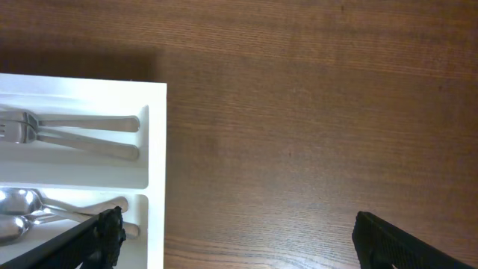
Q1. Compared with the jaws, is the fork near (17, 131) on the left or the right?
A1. Left

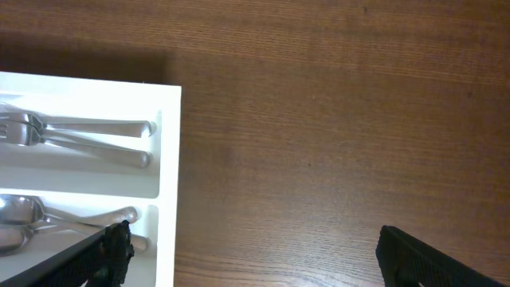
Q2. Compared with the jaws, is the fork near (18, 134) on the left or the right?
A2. Left

